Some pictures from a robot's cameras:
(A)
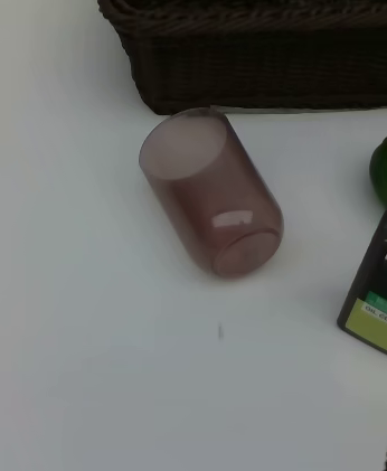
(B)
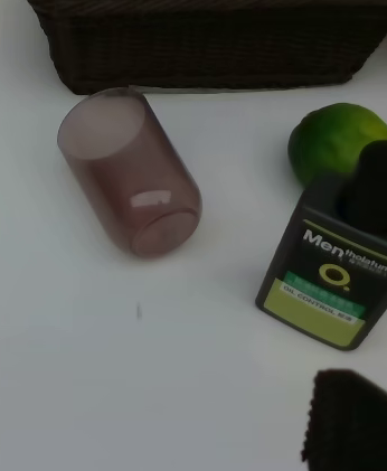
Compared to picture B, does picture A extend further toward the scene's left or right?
Left.
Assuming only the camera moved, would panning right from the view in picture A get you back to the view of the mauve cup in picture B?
Yes.
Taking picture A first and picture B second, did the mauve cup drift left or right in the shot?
Left.
